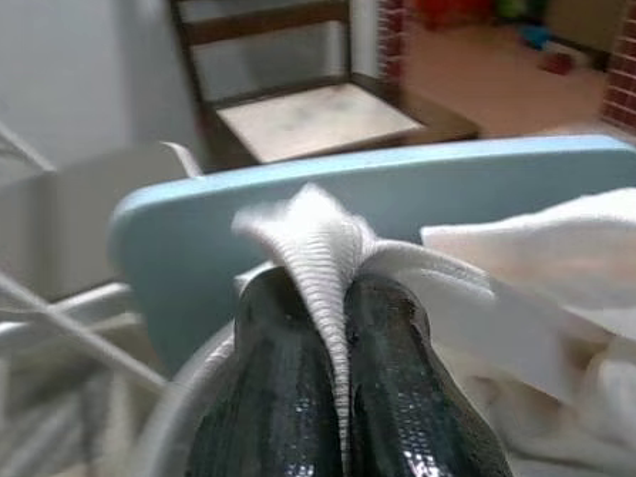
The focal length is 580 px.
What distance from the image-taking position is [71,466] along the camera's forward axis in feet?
2.90

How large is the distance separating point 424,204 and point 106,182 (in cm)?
61.1

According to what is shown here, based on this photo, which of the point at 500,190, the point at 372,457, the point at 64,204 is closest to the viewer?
the point at 372,457

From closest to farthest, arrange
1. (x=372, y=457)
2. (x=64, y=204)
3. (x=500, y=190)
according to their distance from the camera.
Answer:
1. (x=372, y=457)
2. (x=500, y=190)
3. (x=64, y=204)

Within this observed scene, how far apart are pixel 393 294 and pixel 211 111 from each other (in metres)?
0.98

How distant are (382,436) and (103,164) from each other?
0.91 meters

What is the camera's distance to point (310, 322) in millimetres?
76

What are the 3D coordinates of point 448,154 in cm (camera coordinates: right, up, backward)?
(8.4, 5.4, -38.1)

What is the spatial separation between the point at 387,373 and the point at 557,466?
0.527ft

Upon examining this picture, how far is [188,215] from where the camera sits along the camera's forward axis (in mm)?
362

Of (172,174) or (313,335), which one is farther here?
(172,174)

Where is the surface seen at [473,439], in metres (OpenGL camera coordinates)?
(0.016, -0.021, -0.061)

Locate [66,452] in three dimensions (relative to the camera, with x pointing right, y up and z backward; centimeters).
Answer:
(-41.4, -35.0, -90.9)

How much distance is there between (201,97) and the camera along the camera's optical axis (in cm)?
105.2

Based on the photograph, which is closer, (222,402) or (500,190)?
(222,402)

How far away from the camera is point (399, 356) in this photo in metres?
0.07

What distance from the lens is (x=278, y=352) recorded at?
0.07m

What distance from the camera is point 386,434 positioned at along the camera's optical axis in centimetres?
6.0

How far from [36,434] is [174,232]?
0.77 metres

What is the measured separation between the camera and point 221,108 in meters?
1.02

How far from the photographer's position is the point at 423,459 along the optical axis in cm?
5.8

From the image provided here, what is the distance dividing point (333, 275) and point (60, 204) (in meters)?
0.82
